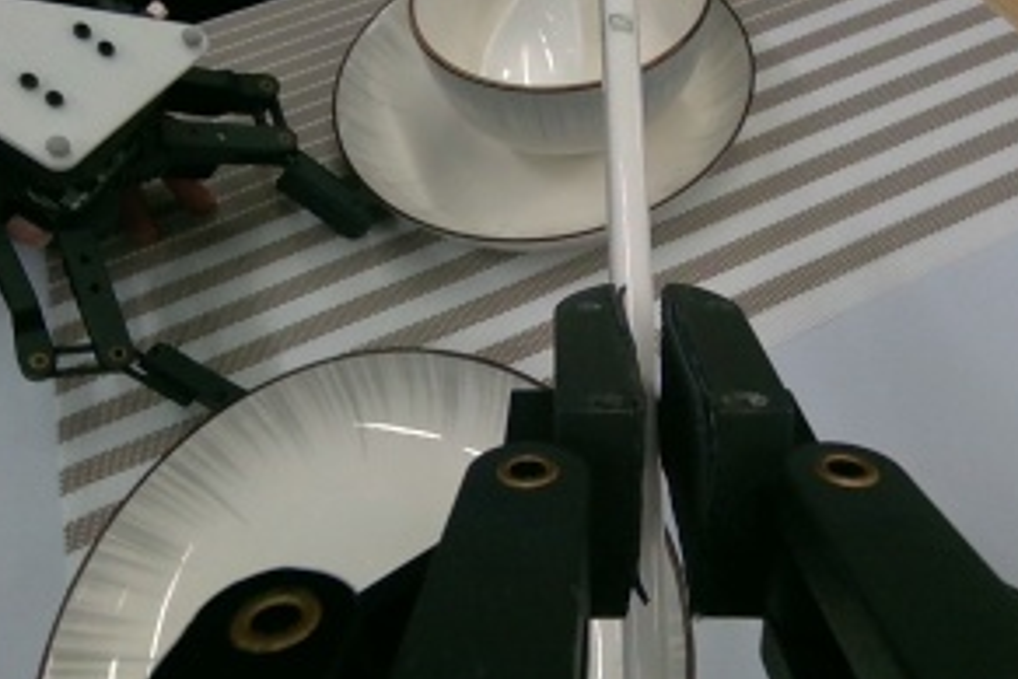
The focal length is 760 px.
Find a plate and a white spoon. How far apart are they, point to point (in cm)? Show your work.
Plate: pixel (341, 449), depth ~ 25.7 cm
White spoon: pixel (533, 54), depth ~ 32.4 cm
Difference across the image ~ 16.7 cm
Depth difference = 32.4 - 25.7 = 6.7 cm
Straight-line distance = sqrt(difference across the image**2 + depth difference**2) = sqrt(16.7**2 + 6.7**2) = 18.0 cm
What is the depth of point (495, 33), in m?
0.34
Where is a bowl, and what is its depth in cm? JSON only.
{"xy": [547, 120], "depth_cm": 27.2}
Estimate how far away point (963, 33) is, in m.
0.36
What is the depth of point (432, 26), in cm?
30.1
